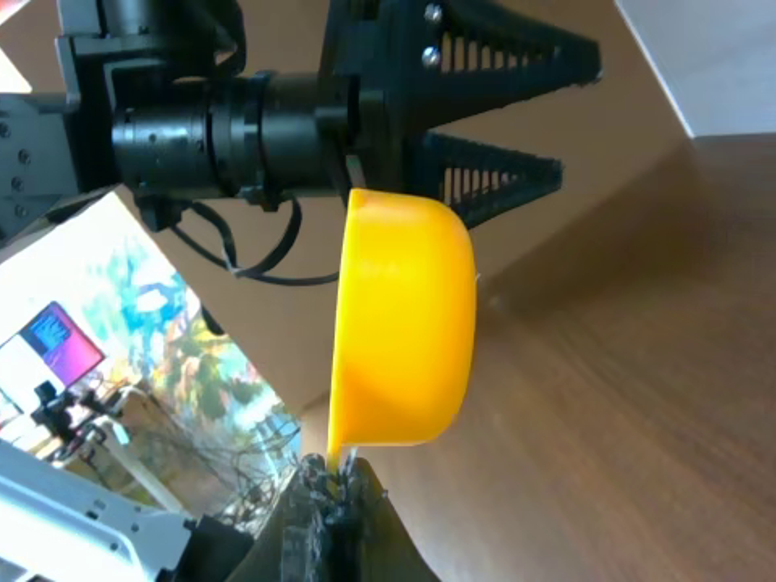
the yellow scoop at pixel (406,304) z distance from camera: 105 mm
